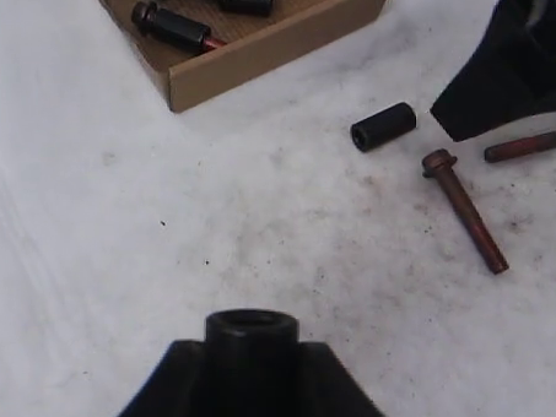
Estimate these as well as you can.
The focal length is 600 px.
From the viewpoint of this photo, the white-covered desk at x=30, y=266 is 0.31 metres away.
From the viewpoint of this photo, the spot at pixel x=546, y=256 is 0.34 metres away.
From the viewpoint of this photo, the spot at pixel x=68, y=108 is 0.35 metres away.
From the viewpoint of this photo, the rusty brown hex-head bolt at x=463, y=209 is 0.34 metres away.
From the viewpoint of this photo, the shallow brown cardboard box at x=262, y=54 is 0.36 metres away.
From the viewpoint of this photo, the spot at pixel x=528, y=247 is 0.34 metres away.
